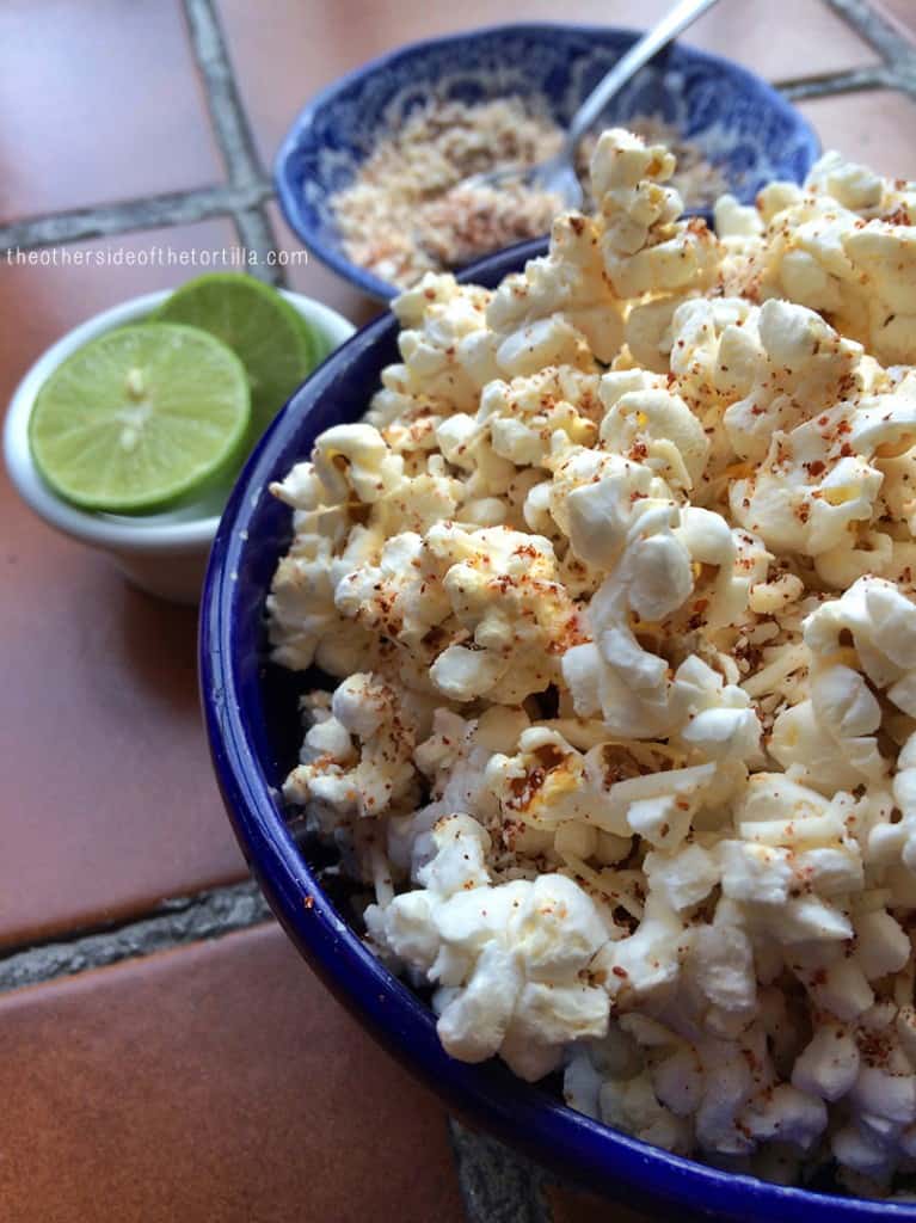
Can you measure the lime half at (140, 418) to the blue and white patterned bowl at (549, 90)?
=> About 17.3 cm, straight-line.
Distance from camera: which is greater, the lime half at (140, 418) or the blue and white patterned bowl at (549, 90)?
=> The blue and white patterned bowl is the farther one.
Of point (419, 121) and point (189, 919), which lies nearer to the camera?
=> Point (189, 919) is nearer the lens.
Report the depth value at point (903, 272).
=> That's 29.0 cm.
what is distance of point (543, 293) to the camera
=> 30.0 cm.
